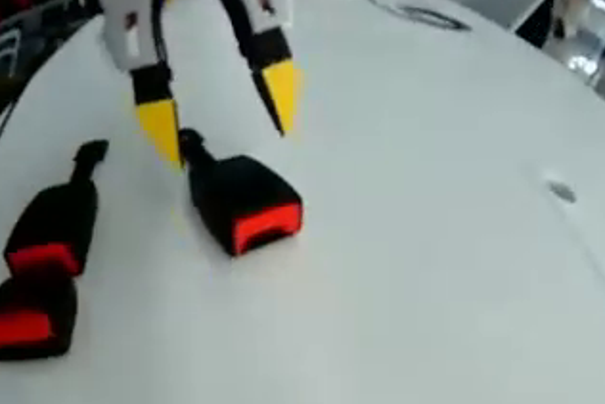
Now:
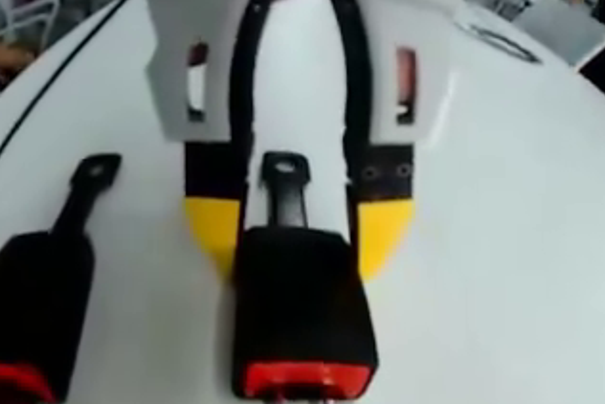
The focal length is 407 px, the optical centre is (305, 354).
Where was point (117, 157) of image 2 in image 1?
[105, 142]
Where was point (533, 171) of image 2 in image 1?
[434, 111]
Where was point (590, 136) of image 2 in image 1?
[508, 83]
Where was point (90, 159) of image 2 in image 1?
[86, 145]
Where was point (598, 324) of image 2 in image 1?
[486, 207]
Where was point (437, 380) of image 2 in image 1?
[333, 240]
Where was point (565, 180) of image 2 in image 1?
[467, 115]
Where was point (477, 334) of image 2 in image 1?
[367, 213]
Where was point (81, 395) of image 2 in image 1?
[93, 273]
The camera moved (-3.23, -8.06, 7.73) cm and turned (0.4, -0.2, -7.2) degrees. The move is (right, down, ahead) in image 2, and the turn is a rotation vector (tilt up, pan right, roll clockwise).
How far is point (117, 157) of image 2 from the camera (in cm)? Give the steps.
Same point in image 1: (105, 142)
Lens distortion: too large to triangulate
Depth ≈ 20.4 cm
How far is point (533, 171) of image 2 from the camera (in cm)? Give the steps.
Same point in image 1: (434, 111)
Lens distortion: too large to triangulate
Depth ≈ 30.5 cm
